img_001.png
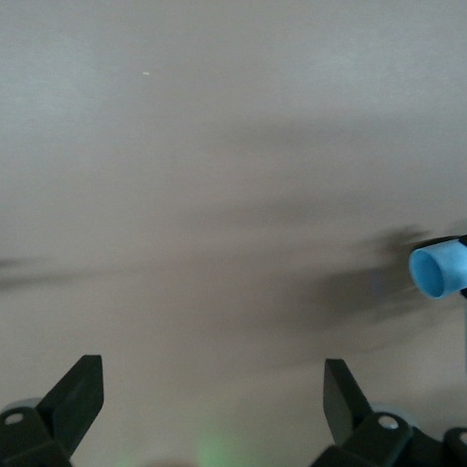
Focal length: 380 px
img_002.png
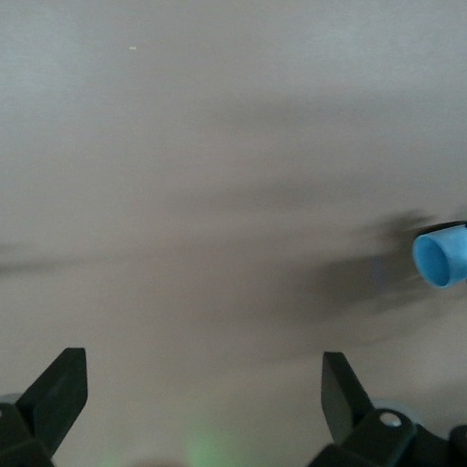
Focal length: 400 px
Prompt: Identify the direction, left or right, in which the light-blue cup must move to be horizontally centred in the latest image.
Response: Left.

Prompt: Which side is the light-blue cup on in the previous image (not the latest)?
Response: Right.

